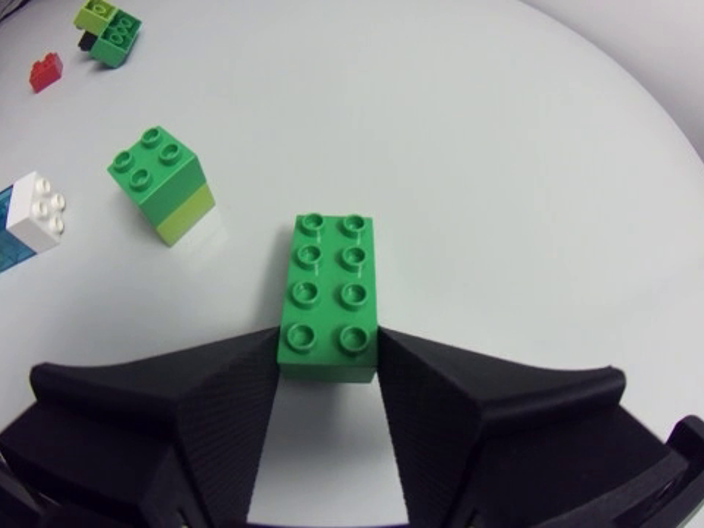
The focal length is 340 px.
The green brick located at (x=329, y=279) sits 118 mm from the camera.
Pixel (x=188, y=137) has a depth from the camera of 168 mm.
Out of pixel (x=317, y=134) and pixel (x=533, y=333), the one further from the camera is pixel (x=317, y=134).
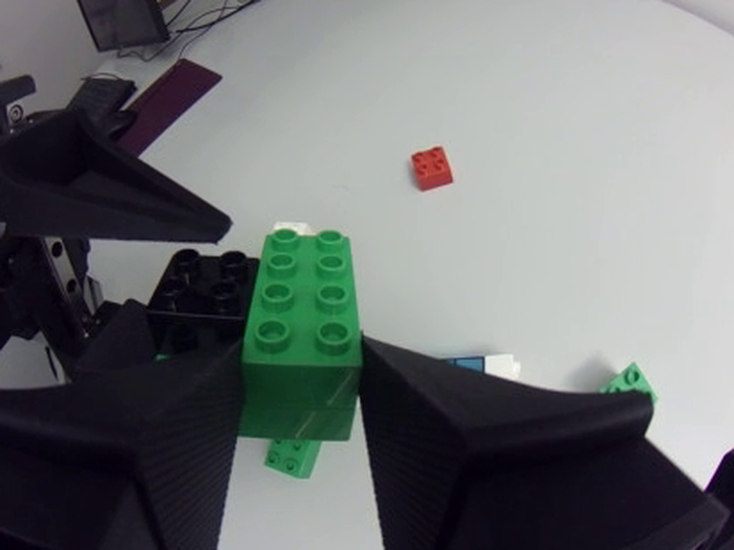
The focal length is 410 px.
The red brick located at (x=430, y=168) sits 353 mm from the camera.
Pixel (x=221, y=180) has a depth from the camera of 472 mm.
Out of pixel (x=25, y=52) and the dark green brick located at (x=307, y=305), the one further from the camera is pixel (x=25, y=52).
